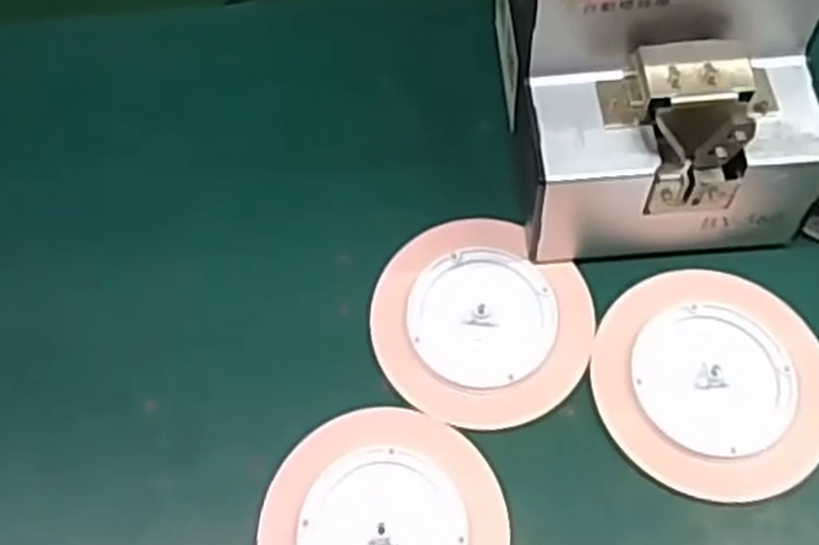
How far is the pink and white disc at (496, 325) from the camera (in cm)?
41.7
